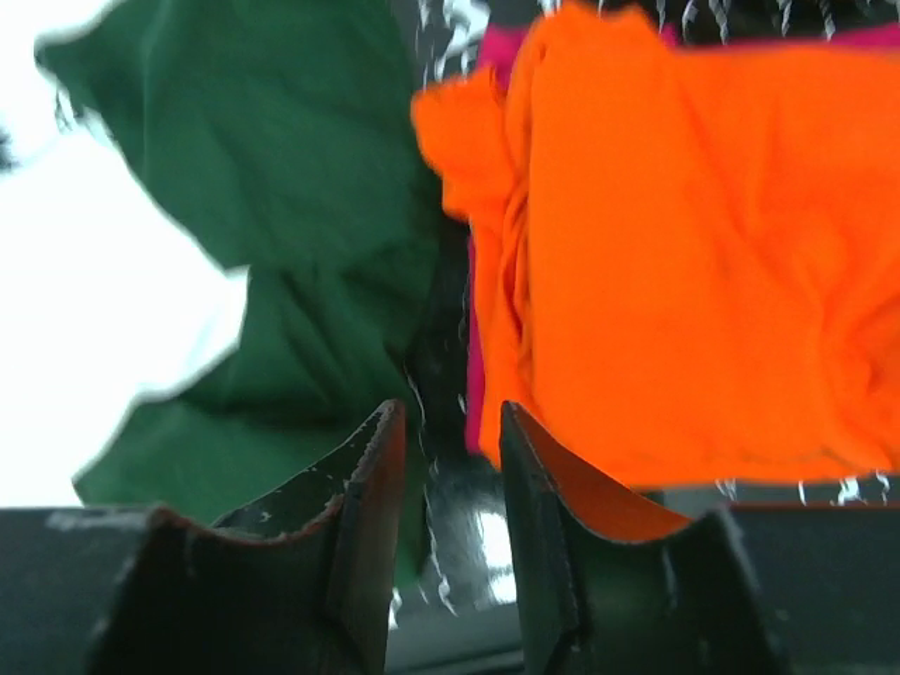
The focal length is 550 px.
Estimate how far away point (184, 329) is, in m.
0.33
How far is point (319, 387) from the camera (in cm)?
31.9
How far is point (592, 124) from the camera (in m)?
0.21
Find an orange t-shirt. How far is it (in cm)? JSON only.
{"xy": [682, 214], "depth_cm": 21.9}
